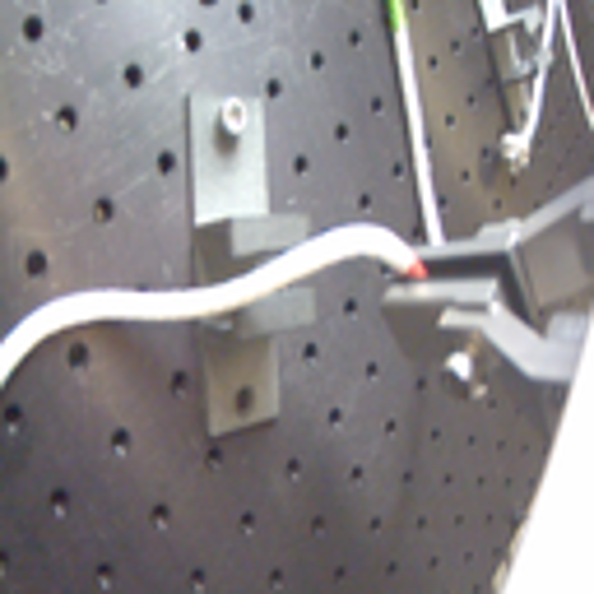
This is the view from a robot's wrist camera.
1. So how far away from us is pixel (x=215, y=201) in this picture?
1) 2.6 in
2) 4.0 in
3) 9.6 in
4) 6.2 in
4
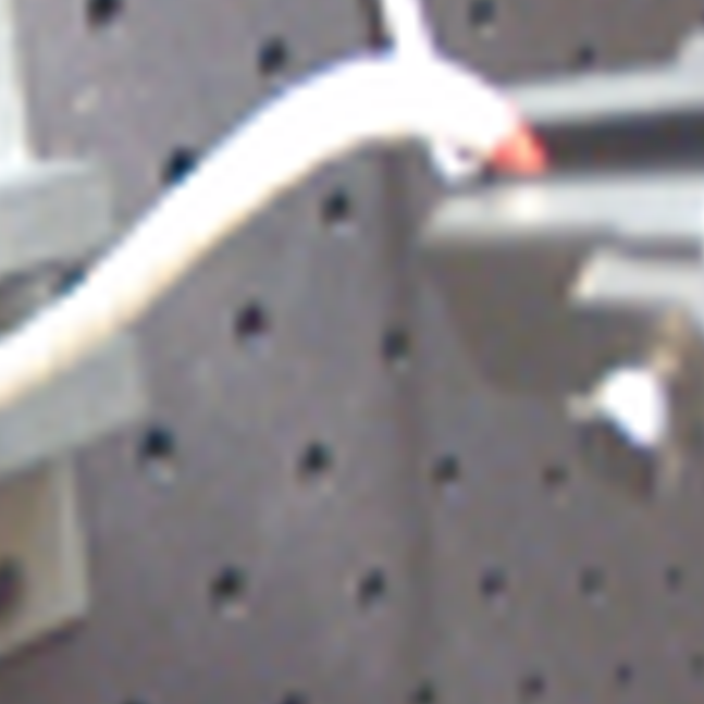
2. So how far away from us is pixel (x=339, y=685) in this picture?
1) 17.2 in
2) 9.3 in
2
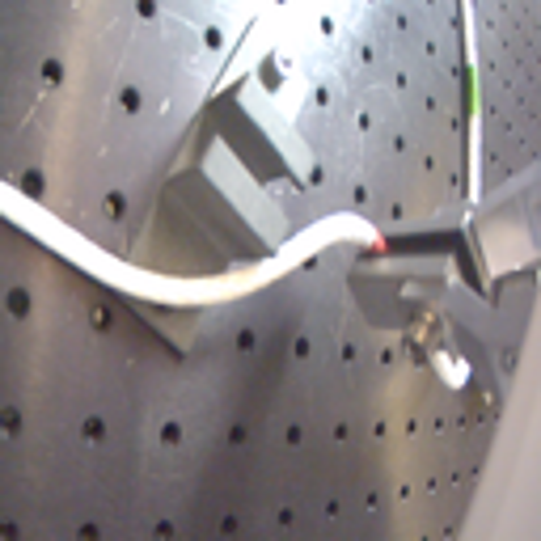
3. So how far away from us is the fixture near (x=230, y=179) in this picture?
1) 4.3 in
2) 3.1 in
1
